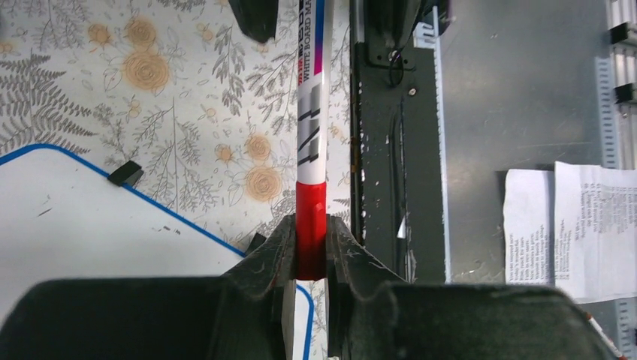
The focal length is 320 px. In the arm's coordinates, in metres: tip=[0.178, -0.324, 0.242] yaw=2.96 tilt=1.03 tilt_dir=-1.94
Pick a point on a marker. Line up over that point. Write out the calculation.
Marker: at (317, 187)
Where the gripper would land: (256, 225)
Error right in the picture ~ -0.011 m (as if seen from straight overhead; perspective puts the point's pixel right of the landing spot)
Error up in the picture ~ 0.012 m
Picture right, in the arm's axes = (cos(yaw), sin(yaw)) = (cos(2.96), sin(2.96)) = (-0.984, 0.181)
Picture up, in the arm's axes = (-sin(yaw), cos(yaw)) = (-0.181, -0.984)
Move = error right * picture right + error up * picture up = -0.011 * (-0.984, 0.181) + 0.012 * (-0.181, -0.984) = (0.009, -0.014) m
Goal = tip + move = (0.178, -0.324) + (0.009, -0.014) = (0.187, -0.338) m
Length of the move = sqrt(0.009**2 + (-0.014)**2) = 0.017 m
Lined up already (within 0.02 m)? 0.017 < 0.02, so yes
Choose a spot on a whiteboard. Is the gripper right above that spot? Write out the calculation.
Whiteboard: at (85, 229)
Where the gripper would land: (256, 225)
Error right in the picture ~ -0.141 m
Error up in the picture ~ -0.005 m
Picture right, in the arm's axes = (cos(yaw), sin(yaw)) = (cos(2.96), sin(2.96)) = (-0.984, 0.181)
Picture up, in the arm's axes = (-sin(yaw), cos(yaw)) = (-0.181, -0.984)
Move = error right * picture right + error up * picture up = -0.141 * (-0.984, 0.181) + (-0.005) * (-0.181, -0.984) = (0.140, -0.021) m
Goal = tip + move = (0.178, -0.324) + (0.140, -0.021) = (0.318, -0.345) m
Length of the move = sqrt(0.140**2 + (-0.021)**2) = 0.142 m
Lined up (within 0.02 m)? 0.142 >= 0.02, so no
